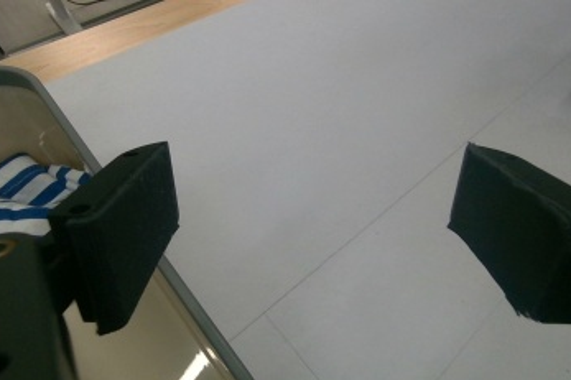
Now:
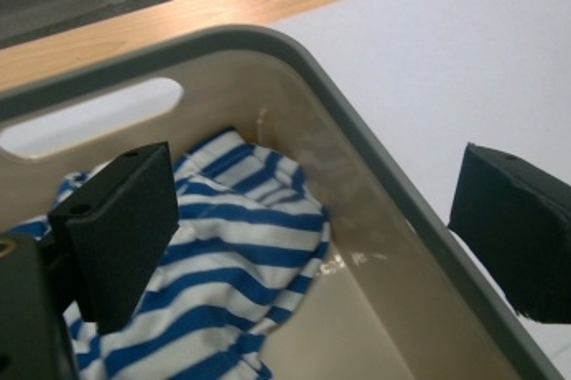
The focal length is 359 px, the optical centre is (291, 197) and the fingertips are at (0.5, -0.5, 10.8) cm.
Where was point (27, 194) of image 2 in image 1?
out of view
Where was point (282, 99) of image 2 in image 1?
[46, 122]
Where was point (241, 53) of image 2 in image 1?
out of view
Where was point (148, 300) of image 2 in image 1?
out of view
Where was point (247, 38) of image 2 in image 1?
out of view
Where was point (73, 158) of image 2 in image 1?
out of view
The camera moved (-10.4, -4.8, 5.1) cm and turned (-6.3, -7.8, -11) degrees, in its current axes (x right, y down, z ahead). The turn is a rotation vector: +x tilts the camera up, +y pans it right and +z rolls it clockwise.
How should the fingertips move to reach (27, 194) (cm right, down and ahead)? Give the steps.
In image 1: out of view, so can't triangulate
Depth: about 17.6 cm
Right of the camera: about -13.1 cm
Down from the camera: about -0.1 cm
Offset = (right, down, depth) - fingertips = (-13.1, -0.1, 17.6) - (0.5, -0.5, 10.8) = (-13.6, 0.4, 6.8) cm
Between the fingers? no
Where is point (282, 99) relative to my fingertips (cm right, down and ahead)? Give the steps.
In image 1: (46, 122)
Lens distortion: small
Corrected for the turn = (46, 122) rotated by (6.3, 7.8, 11) degrees = (126, 48)
Parallax in x = 126 - 282 = -156 px
Pixels from centre = 126 - 291 = -165 px
Depth = (focal length * move right - pixels from centre * move ahead) / parallax = (359 * (-10.4) - (-165) * 5.1) / (-156) = (-3733.6 - (-841.5)) / (-156) = -2892.1 / (-156) = 18.5 cm
Right of the camera = (x - centre x) * depth / focal length = (282 - 291) * 18.5 / 359 = -0.5 cm
Down from the camera = (y - centre y) * depth / focal length = (99 - 197) * 18.5 / 359 = -5.1 cm
Offset = (right, down, depth) - fingertips = (-0.5, -5.1, 18.5) - (0.5, -0.5, 10.8) = (-1.0, -4.6, 7.7) cm
Between the fingers? no
